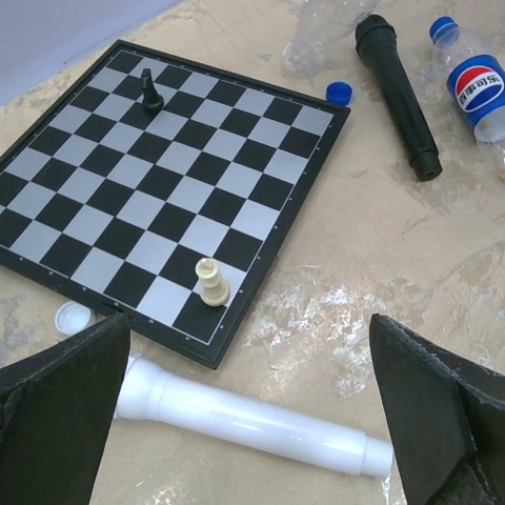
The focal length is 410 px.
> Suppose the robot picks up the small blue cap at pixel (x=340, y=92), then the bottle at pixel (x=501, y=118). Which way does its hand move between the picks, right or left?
Right
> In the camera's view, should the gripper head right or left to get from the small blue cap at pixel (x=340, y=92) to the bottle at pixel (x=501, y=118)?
Right
